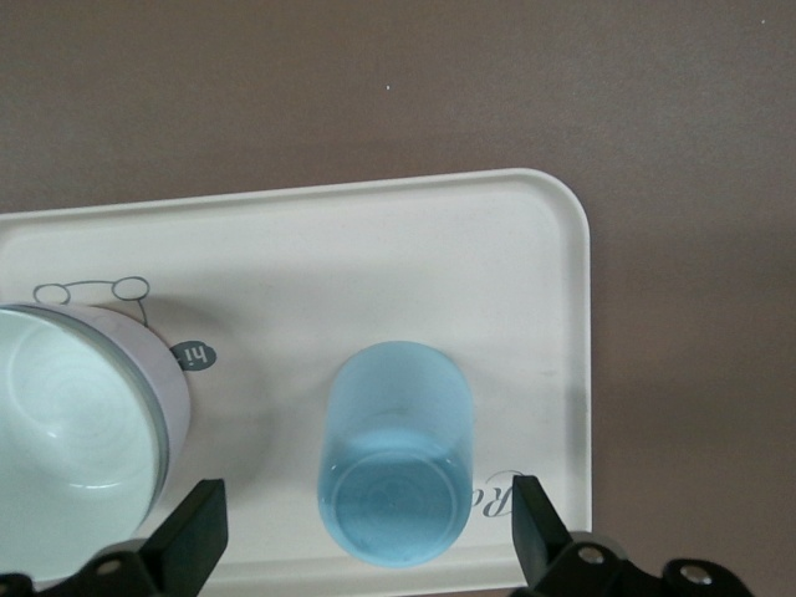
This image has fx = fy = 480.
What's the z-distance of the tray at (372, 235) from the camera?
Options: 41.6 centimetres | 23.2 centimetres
23.2 centimetres
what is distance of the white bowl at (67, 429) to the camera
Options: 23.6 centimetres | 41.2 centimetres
23.6 centimetres
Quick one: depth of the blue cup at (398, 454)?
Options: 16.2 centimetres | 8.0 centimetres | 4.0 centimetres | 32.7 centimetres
16.2 centimetres
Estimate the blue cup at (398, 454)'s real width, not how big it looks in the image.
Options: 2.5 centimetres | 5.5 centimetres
5.5 centimetres
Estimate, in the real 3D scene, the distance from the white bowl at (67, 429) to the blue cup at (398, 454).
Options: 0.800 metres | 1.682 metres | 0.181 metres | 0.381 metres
0.181 metres
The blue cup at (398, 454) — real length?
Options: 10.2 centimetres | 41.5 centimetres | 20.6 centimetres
10.2 centimetres
